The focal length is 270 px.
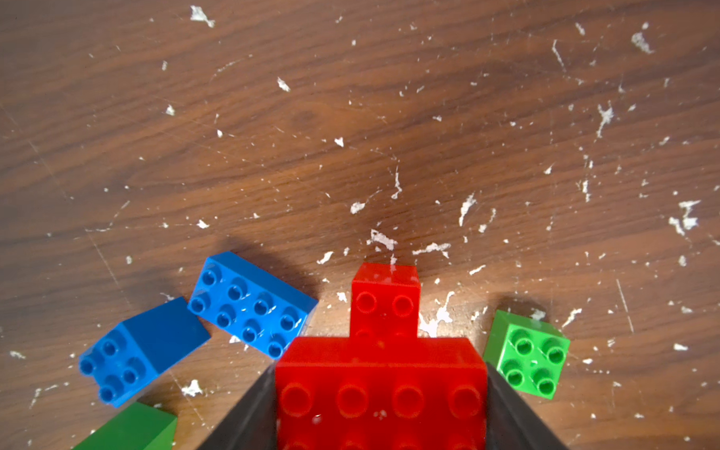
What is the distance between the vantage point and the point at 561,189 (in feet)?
0.463

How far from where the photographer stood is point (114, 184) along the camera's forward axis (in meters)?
0.178

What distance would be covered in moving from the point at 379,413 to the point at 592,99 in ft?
0.568

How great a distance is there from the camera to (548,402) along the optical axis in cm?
15.1

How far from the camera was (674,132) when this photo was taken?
131 millimetres

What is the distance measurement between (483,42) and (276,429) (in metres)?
0.181

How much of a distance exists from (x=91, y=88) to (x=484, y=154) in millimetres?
241

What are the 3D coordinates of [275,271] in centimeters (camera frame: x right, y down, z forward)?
(-5.2, 2.7, 16.8)

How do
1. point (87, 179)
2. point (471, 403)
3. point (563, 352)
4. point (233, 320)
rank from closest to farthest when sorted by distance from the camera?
point (471, 403), point (563, 352), point (233, 320), point (87, 179)

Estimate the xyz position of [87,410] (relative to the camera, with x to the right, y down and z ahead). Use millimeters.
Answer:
(-191, 122, 196)

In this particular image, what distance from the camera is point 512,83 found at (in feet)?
0.462

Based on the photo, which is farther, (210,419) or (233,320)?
(210,419)

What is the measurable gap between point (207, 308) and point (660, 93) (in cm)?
26.4

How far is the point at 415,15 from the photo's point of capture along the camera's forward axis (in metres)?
0.145

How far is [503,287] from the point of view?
0.150m

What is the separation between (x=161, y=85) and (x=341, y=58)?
0.112m

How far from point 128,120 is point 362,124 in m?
0.147

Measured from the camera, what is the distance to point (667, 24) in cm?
12.8

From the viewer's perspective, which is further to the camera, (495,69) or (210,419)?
(210,419)

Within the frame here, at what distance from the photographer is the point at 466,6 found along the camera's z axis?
141 mm

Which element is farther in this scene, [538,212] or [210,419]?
[210,419]

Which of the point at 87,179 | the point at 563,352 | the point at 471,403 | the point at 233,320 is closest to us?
the point at 471,403

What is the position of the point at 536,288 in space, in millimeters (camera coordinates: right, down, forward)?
(101, 34, 147)
